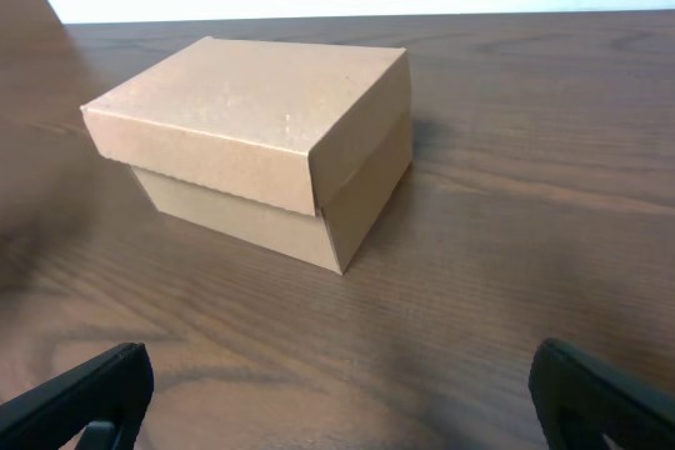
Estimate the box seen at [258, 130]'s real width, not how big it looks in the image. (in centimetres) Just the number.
16.0

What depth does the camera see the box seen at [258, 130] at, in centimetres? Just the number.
22.8

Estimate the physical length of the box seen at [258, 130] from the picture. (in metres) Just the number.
0.240

